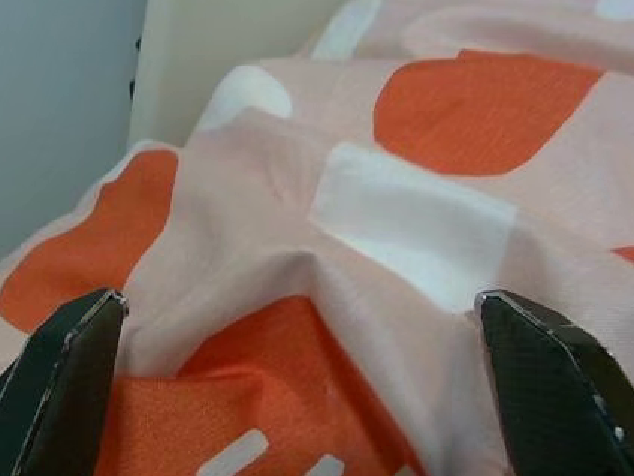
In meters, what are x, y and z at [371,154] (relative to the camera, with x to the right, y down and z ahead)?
(0.012, -0.018, 0.137)

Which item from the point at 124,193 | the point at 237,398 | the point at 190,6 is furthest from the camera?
the point at 190,6

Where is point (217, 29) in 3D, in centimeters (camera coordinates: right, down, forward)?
(-5.1, -10.8, 31.0)

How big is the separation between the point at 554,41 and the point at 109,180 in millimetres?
143

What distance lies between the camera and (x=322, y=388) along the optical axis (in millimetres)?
115

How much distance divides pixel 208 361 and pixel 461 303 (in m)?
0.05

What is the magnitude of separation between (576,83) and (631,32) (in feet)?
0.16

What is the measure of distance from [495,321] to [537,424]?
0.067ft

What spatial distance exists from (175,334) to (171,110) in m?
0.22

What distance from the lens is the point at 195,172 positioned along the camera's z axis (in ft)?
0.51

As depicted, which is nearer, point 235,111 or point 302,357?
point 302,357

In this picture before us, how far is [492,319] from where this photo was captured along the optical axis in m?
0.11

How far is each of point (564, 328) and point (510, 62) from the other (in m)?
0.10

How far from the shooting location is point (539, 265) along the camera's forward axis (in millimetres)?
114

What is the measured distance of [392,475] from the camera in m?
0.11

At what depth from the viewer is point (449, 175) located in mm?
149

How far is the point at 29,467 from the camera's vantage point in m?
0.07

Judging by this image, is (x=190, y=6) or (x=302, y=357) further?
(x=190, y=6)

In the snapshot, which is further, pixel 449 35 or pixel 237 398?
pixel 449 35

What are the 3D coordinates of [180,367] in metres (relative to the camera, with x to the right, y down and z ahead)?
(-0.026, 0.025, 0.116)

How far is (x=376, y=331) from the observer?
0.378ft

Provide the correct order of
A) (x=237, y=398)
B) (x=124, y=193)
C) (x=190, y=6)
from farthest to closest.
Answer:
(x=190, y=6) → (x=124, y=193) → (x=237, y=398)

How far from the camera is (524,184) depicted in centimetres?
14.4
